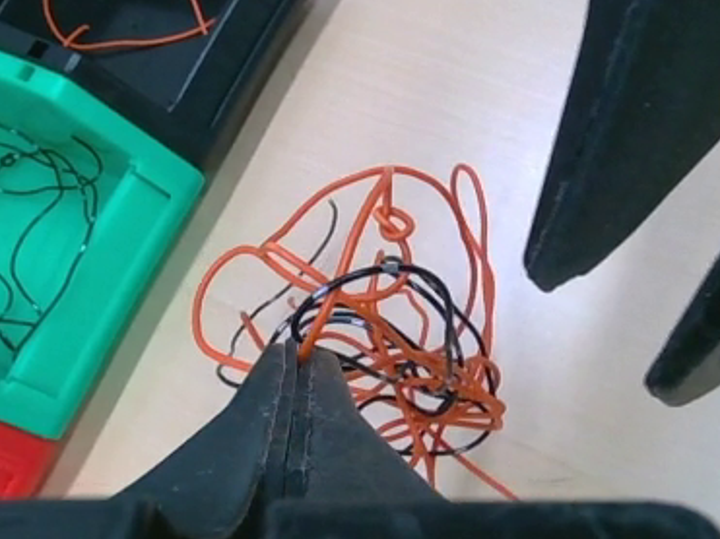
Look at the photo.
The point at x=247, y=361 sits 30.7cm from the camera.
The point at x=356, y=538 sits 3.3cm from the camera.
The point at x=162, y=18 sits 36.4cm from the camera.
The point at x=264, y=49 sits 31.6cm from the camera.
The point at x=596, y=105 sits 10.8cm from the camera.
The point at x=245, y=221 sits 32.8cm from the camera.
The distance between the lens and the point at x=204, y=134 is 30.4cm.
The distance of the point at x=247, y=361 from the point at x=356, y=538 is about 27.9cm.
